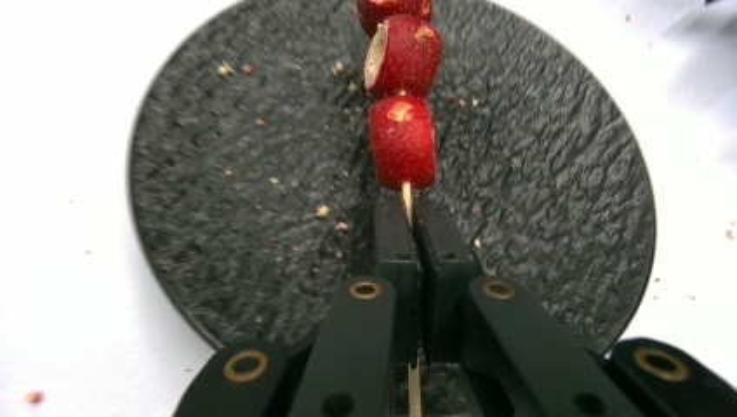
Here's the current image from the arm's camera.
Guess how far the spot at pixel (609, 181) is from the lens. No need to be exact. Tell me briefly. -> 16 cm.
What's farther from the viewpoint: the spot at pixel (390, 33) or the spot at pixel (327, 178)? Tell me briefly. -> Farther: the spot at pixel (327, 178)
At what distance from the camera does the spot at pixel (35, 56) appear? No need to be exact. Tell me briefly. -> 18 cm, roughly.
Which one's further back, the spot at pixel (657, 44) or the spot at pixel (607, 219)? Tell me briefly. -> The spot at pixel (657, 44) is deeper.
